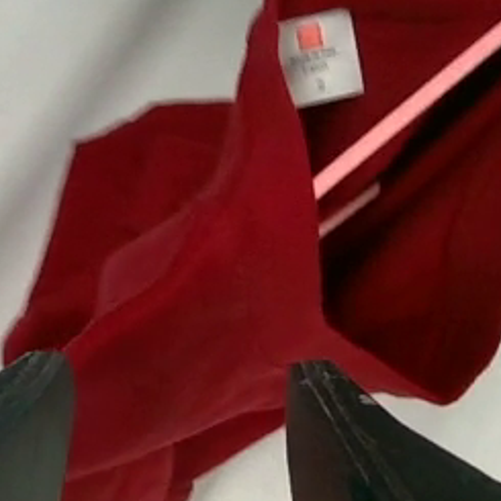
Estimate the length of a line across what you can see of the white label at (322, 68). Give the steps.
Real size ≈ 2.5 cm
Opposite edges: (310, 14), (330, 102)
Size in pixels = √((330 − 310)² + (102 − 14)²) = 90 px
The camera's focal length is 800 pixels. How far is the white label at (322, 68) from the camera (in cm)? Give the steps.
Depth = focal length × real size ÷ size in pixels = 800 × 2.5 ÷ 90 = 22.2 cm
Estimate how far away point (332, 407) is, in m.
0.113
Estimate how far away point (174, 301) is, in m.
0.183
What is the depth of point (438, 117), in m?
0.223
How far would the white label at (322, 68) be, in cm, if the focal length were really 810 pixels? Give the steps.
Depth = focal length × real size ÷ size in pixels = 810 × 2.5 ÷ 90 = 22.5 cm
